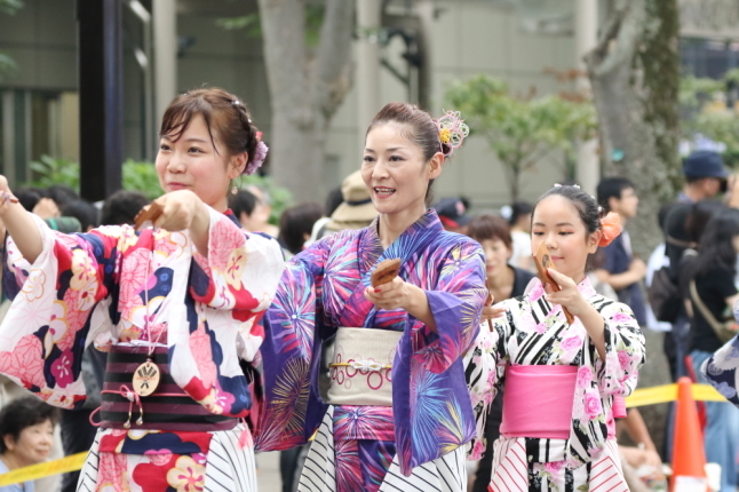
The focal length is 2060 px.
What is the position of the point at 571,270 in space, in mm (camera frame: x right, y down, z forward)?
(719, 88, 7328)

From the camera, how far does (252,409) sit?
6039 mm

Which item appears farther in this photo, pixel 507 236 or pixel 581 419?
pixel 507 236

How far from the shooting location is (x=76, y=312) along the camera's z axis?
18.2 ft

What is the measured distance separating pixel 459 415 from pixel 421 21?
1339 inches

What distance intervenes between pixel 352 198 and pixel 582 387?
4292mm

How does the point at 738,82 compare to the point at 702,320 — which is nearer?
the point at 702,320

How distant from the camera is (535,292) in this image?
7555 millimetres

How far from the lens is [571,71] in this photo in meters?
33.2

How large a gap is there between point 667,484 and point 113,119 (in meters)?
3.63

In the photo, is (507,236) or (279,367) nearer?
(279,367)

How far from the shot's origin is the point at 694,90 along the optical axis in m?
44.7

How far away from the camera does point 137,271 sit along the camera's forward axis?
18.3ft

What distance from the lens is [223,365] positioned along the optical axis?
552 centimetres

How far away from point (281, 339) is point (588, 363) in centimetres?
134

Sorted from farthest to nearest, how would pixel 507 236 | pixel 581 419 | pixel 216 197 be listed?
pixel 507 236 → pixel 581 419 → pixel 216 197

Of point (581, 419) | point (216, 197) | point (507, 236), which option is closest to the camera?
point (216, 197)

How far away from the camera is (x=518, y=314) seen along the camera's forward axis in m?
7.41

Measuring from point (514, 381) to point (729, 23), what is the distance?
4283cm

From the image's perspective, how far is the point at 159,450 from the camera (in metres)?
5.43

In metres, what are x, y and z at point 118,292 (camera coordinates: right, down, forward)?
(-0.69, 0.13, 5.68)

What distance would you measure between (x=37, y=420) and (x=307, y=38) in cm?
2931

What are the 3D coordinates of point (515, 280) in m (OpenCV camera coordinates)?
(0.74, 0.18, 10.37)
